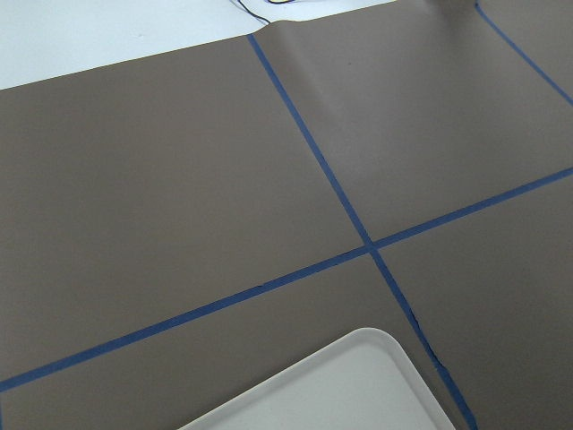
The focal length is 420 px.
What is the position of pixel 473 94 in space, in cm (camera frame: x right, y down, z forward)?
(27.3, -18.0, 60.9)

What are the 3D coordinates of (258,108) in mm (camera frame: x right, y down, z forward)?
(-39, -149, 572)

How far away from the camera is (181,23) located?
81.3 cm

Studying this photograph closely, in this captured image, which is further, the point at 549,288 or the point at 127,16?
the point at 127,16

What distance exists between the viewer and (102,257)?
1.481 ft

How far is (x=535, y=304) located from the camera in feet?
1.479

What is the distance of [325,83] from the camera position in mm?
605

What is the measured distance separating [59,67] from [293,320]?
631 mm

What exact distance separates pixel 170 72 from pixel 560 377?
0.603m

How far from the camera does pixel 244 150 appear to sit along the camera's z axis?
21.09 inches

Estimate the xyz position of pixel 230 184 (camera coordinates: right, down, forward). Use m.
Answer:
(-0.069, -0.041, 0.508)

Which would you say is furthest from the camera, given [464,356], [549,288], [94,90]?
[94,90]

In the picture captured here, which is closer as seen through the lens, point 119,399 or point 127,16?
point 119,399

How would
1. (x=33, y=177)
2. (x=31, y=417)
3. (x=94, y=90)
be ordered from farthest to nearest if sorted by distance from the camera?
(x=94, y=90)
(x=33, y=177)
(x=31, y=417)

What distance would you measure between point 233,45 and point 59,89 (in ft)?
0.834

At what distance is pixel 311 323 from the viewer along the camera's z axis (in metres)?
0.427

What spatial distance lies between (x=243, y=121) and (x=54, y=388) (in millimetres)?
372

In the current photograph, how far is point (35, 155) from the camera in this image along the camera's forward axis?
0.514m

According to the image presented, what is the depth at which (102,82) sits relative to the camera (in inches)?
22.86

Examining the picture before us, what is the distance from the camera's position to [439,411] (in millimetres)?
385

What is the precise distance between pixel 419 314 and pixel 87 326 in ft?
1.112

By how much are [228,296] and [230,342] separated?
1.90 inches
